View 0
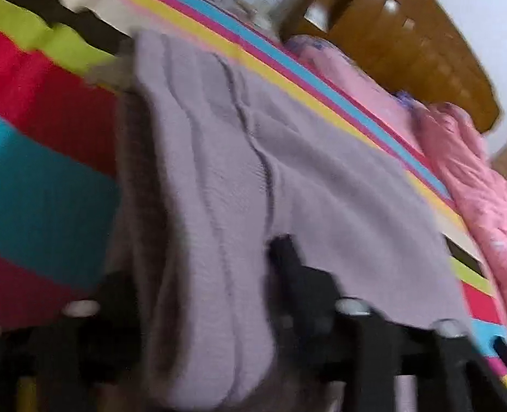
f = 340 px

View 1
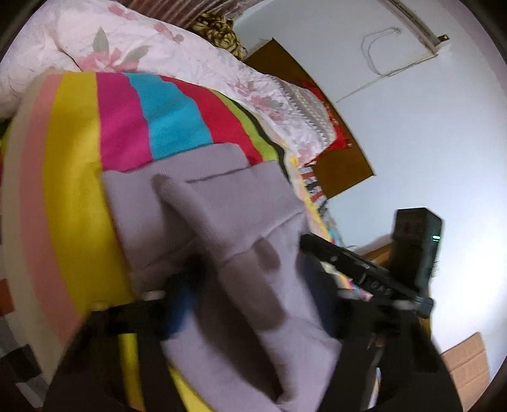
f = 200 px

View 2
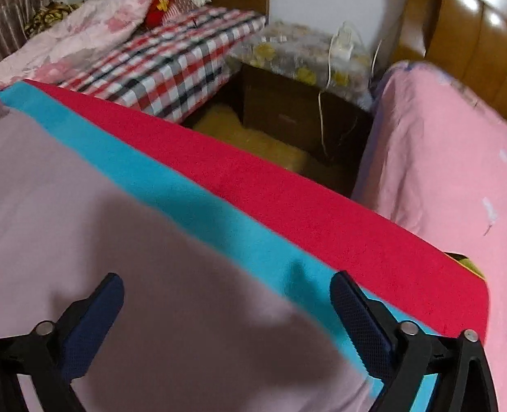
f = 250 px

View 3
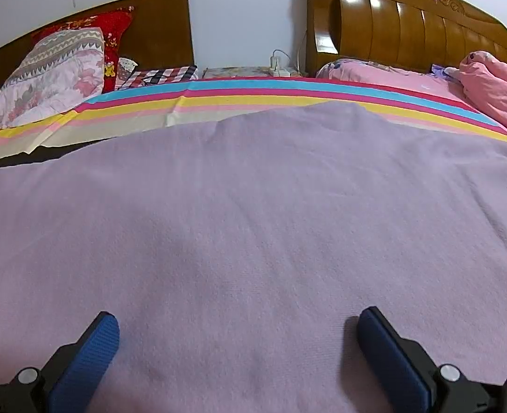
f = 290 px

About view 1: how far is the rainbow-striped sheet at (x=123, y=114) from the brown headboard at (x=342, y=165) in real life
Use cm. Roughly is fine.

That's roughly 154 centimeters.

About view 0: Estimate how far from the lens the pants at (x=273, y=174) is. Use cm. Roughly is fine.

13 centimeters or so.

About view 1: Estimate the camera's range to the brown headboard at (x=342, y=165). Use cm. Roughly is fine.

Looks like 140 centimeters.

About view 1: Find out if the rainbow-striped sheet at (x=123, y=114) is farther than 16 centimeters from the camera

No.

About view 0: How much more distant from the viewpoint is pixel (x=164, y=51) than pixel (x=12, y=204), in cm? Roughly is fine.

Roughly 3 centimeters.

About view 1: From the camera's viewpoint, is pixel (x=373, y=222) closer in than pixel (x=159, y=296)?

No.

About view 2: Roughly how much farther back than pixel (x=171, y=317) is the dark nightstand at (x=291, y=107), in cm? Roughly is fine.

by 83 centimeters

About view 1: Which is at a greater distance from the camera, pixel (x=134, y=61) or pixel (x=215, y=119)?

Looks like pixel (x=134, y=61).

